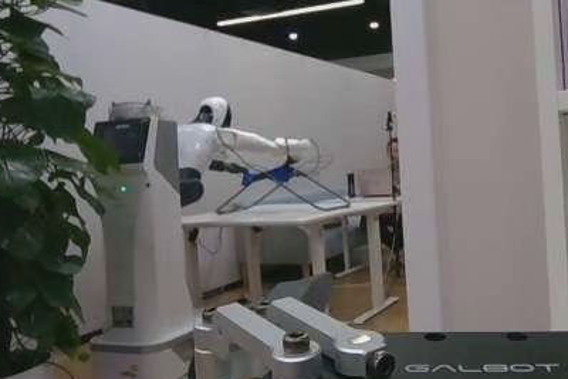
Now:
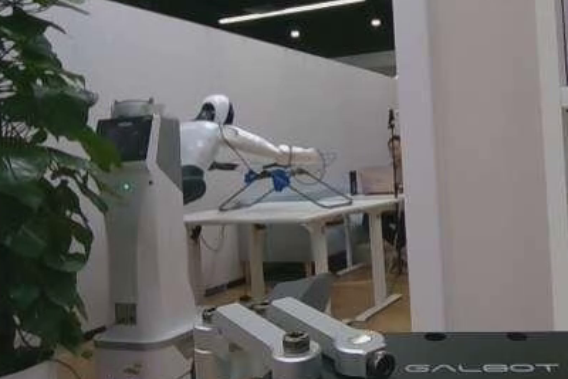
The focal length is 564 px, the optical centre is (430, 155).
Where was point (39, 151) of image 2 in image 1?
[36, 153]
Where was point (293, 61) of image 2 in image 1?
[291, 63]
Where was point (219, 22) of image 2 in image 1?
[217, 24]
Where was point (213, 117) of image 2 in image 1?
[211, 119]
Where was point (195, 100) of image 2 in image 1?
[193, 102]
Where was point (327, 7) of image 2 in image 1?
[325, 10]
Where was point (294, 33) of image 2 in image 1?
[292, 35]
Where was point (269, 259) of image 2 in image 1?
[266, 261]
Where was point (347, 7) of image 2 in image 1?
[345, 10]
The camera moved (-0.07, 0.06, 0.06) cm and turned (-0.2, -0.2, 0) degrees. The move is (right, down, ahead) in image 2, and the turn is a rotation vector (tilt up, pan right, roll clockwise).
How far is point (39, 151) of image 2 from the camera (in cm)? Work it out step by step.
Match in image 1: (36, 153)
Lens distortion: small
With the camera's turn undone = (36, 153) rotated by (0.2, 0.2, 0) degrees = (39, 151)
Shift in x = 39 - 39 = 0 px, too small to triangulate
Estimated depth ≈ 177.0 cm
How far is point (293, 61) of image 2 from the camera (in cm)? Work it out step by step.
Match in image 1: (291, 63)
Lens distortion: small
With the camera's turn undone = (291, 63) rotated by (0.2, 0.2, 0) degrees = (293, 61)
Shift in x = 293 - 293 = 0 px, too small to triangulate
Estimated depth ≈ 523.1 cm
